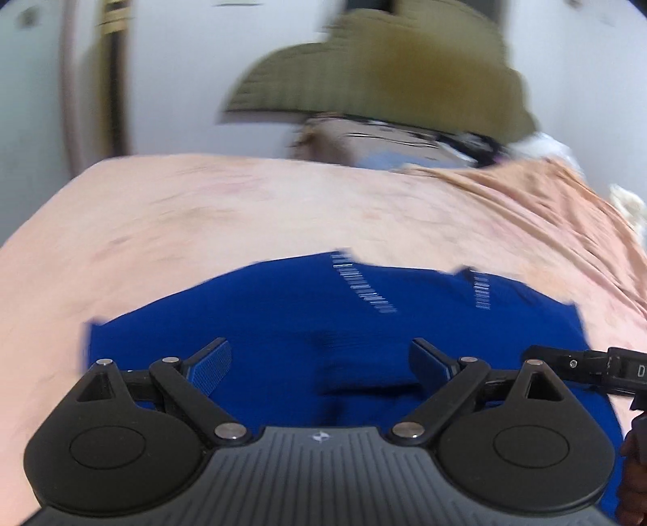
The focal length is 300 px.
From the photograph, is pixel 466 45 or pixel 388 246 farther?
pixel 466 45

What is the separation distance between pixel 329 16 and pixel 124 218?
1211 millimetres

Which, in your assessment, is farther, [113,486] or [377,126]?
[377,126]

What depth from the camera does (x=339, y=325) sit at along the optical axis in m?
0.255

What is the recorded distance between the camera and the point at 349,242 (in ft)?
1.225

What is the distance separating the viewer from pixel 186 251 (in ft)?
1.028

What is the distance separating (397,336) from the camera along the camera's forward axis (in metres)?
0.254

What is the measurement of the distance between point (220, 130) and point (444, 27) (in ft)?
3.905

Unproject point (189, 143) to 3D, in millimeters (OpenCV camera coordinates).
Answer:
(-569, -539, 1148)

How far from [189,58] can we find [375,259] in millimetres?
1166

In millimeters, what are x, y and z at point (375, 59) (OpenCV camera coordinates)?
(242, -926, 1105)

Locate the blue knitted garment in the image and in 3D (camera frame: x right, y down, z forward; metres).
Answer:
(324, 323), at (0.003, 0.046, 0.254)

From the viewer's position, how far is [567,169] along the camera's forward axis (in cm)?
60.1

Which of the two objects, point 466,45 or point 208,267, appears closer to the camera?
point 208,267

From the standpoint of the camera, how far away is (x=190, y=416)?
6.4 centimetres

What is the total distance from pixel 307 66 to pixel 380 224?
3.328 ft

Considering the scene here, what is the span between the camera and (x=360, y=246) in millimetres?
370

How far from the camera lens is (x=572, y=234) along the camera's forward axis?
488 millimetres
